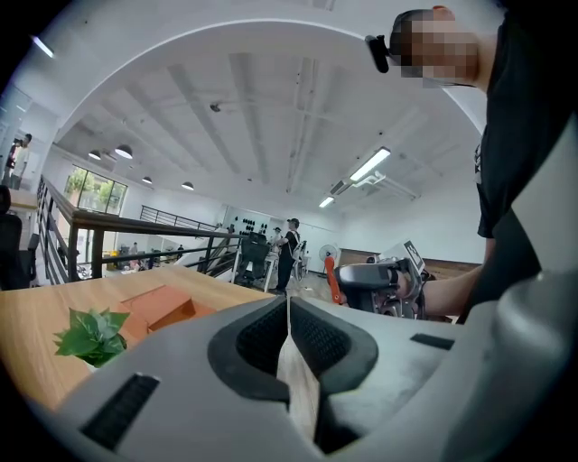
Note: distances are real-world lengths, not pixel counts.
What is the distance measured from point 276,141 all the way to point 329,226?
13.880 feet

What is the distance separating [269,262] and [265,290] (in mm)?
591

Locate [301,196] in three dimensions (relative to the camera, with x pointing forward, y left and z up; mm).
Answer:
(6252, -619, 1621)

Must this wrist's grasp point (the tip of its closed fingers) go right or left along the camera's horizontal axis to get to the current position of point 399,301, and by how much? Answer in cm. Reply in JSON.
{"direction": "right", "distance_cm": 18.0}

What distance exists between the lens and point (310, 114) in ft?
6.097

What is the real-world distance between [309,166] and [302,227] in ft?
9.440

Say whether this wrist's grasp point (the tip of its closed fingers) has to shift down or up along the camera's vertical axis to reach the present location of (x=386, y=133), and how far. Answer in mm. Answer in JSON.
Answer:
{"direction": "up", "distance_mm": 1869}

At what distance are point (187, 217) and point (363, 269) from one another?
278.15 inches

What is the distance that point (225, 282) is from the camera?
0.901 meters

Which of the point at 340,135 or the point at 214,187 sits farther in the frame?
the point at 214,187

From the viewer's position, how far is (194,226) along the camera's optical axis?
5.513m

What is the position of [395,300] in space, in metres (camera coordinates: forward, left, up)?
(0.184, -0.184, -0.119)

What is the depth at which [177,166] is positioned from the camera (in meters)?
4.915

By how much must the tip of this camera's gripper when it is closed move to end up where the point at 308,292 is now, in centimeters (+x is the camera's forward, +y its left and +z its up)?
(327.3, -52.9, -158.1)

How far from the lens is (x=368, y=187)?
3.486 metres

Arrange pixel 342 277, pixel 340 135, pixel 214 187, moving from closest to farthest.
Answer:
pixel 342 277, pixel 340 135, pixel 214 187

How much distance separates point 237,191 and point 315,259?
15.606 feet

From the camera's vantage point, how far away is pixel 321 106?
1867mm

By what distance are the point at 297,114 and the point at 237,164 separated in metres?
3.891

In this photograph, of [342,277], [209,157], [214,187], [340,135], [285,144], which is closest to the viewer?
[342,277]

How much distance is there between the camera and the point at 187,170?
17.554ft

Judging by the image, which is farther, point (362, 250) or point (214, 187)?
point (214, 187)

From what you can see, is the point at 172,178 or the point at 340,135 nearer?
the point at 340,135

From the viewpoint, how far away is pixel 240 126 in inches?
119.56

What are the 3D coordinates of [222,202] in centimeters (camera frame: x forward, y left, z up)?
(579.3, 296.6, 128.6)

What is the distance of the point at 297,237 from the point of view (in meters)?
2.933

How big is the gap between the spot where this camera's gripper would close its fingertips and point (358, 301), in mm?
148
